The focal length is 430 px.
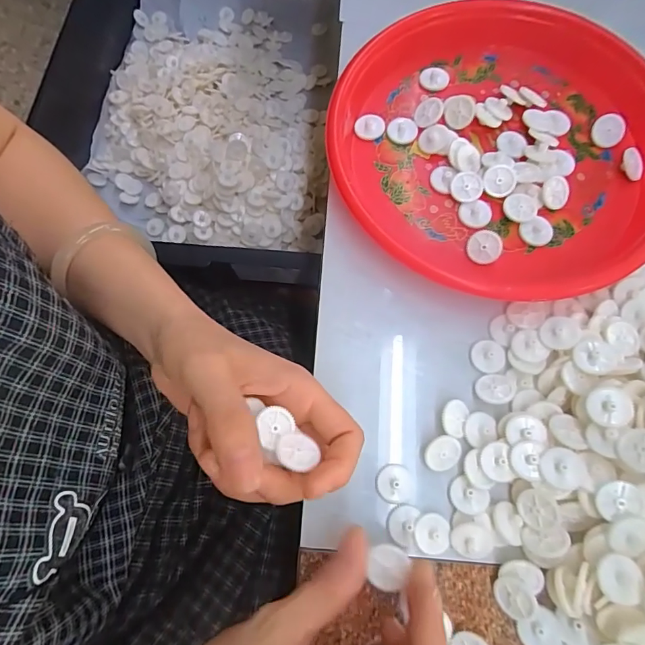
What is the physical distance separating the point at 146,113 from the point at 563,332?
550mm

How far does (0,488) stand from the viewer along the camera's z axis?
0.614 ft

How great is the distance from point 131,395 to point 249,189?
0.936ft

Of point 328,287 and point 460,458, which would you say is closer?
point 460,458

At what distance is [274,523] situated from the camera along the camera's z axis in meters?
0.337

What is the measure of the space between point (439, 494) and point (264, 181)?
1.268 ft

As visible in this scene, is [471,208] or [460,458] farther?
[471,208]

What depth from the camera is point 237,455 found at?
17.2cm

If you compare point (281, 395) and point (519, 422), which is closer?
point (281, 395)

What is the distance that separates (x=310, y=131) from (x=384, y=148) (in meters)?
0.272

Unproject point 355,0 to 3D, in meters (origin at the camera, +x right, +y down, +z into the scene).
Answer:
(0.030, -0.293, 0.389)

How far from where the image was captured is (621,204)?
29.9 centimetres

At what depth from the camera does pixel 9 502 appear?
18.8cm

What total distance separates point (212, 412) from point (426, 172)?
231 millimetres

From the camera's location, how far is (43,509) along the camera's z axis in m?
0.201

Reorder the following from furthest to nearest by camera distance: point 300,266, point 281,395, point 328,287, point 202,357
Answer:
point 300,266 > point 328,287 > point 281,395 > point 202,357

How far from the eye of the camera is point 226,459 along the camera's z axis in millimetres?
172

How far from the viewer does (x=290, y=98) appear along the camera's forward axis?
57.4 cm

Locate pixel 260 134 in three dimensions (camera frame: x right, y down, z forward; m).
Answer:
(-0.075, -0.225, 0.512)

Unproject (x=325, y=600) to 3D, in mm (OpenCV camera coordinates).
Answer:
(1, 126, 195)

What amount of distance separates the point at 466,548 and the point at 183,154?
49.7 cm

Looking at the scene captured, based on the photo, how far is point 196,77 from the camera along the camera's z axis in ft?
1.806

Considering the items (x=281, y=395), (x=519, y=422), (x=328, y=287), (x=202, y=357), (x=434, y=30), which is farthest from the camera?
(x=434, y=30)
